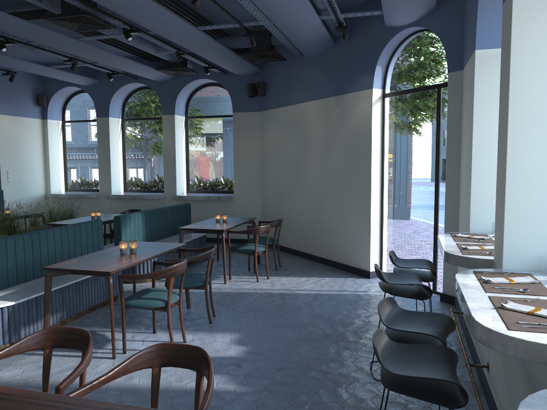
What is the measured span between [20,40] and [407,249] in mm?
6682

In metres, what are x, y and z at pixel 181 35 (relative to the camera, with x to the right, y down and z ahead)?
(-1.24, -2.29, 6.40)

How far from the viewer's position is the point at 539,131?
2.82 meters

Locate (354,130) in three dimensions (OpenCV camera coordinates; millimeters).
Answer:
(1186, -1092, 6940)

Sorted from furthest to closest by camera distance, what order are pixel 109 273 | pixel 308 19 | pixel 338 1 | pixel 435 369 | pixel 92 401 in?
pixel 338 1 > pixel 308 19 > pixel 109 273 > pixel 435 369 > pixel 92 401

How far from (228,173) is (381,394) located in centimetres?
737

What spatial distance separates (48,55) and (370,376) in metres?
9.30

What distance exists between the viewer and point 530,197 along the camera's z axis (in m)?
2.87

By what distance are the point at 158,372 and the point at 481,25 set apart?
3964mm

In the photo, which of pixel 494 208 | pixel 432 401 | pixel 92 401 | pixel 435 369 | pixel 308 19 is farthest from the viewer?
pixel 308 19

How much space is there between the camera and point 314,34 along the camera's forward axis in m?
6.45

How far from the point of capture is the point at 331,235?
24.8ft

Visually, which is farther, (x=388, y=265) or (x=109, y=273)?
(x=388, y=265)

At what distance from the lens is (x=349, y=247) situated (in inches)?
283

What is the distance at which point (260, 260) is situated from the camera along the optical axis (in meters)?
8.07

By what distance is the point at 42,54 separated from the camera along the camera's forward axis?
967cm

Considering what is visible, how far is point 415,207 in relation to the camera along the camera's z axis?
246 inches

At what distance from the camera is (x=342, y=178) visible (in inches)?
285

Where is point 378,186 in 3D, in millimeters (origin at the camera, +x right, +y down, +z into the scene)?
(1496, -263, 6749)

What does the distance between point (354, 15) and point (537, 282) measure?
4.33 meters

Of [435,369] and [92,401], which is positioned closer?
[92,401]

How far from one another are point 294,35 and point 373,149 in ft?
6.24

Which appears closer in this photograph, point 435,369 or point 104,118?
point 435,369
